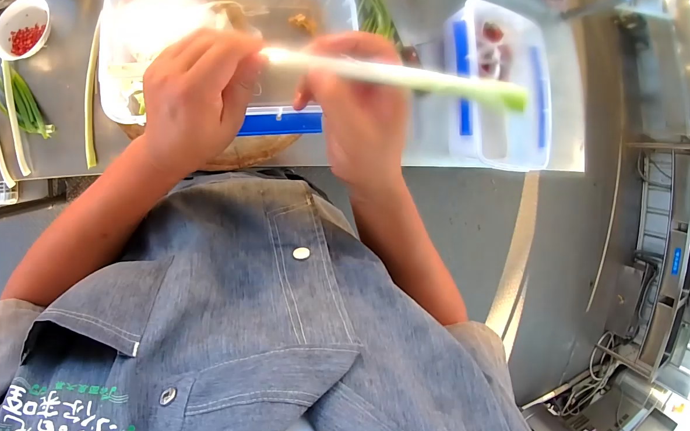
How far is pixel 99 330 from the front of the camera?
0.175m

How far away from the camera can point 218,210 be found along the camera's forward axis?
32.2 cm

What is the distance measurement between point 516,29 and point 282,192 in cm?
76.3

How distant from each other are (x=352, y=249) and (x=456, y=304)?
16.1 centimetres

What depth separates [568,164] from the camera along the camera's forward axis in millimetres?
936

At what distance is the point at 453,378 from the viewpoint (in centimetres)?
24.6

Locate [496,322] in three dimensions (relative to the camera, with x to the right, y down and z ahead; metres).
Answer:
(0.909, 0.603, 1.902)

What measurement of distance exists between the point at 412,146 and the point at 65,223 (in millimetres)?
785

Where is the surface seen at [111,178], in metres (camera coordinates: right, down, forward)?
(-0.199, -0.033, 0.261)

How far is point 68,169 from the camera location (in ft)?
1.821

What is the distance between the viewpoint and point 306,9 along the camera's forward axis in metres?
0.568

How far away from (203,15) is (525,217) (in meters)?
1.967

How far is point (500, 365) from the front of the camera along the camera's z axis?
1.141 feet

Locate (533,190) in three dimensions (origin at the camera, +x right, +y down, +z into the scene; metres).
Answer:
(1.132, -0.135, 1.912)

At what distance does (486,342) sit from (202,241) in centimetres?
30.9

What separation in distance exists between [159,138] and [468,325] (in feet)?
1.157

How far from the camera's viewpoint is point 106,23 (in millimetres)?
371

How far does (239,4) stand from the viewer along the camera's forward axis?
0.509 m
